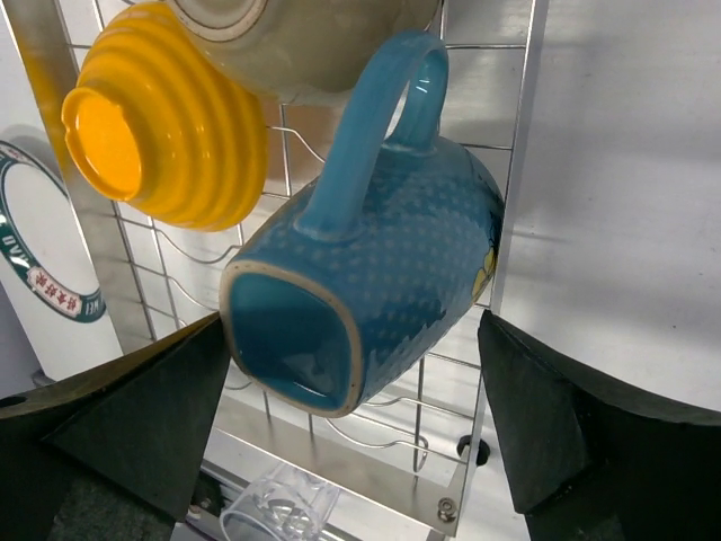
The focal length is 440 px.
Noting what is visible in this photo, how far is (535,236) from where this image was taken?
9.30 inches

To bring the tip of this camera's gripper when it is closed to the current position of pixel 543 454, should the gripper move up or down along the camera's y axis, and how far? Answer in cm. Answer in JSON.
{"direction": "down", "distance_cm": 2.1}

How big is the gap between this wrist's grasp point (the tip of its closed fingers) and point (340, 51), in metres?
0.095

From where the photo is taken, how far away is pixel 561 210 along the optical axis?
0.225 metres

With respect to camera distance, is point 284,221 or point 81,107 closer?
point 284,221

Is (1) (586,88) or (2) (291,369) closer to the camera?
(2) (291,369)

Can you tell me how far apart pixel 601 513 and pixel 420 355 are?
0.231ft

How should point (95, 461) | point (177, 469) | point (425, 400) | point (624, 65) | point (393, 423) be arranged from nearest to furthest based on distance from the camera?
1. point (95, 461)
2. point (177, 469)
3. point (624, 65)
4. point (425, 400)
5. point (393, 423)

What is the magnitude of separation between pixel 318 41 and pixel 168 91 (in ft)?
0.305

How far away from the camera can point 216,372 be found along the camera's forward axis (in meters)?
0.134

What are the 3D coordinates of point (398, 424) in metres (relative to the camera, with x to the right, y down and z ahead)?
(0.023, 0.125, 0.354)

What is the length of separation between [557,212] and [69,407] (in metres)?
0.218

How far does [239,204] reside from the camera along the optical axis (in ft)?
0.811

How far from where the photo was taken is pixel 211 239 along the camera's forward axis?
35.6 centimetres

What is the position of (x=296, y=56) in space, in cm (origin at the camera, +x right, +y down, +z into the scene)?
(-2.5, -7.3, 15.3)

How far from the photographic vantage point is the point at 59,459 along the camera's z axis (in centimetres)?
6.8

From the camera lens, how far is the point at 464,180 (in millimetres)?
150

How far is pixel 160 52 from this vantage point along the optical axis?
20.5cm

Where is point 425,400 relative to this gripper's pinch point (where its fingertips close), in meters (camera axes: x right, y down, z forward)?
(0.047, 0.079, 0.178)

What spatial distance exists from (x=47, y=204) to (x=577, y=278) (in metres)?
0.487

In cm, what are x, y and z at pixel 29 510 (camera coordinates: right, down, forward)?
(-5.0, 3.6, 6.5)

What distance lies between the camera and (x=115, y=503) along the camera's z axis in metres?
0.083

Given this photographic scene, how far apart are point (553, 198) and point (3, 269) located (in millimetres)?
677

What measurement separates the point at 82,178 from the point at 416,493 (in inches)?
12.17

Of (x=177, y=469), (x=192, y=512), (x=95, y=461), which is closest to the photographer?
(x=95, y=461)

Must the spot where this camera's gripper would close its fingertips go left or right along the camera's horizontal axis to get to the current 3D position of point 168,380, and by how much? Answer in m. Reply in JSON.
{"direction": "left", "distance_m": 0.042}
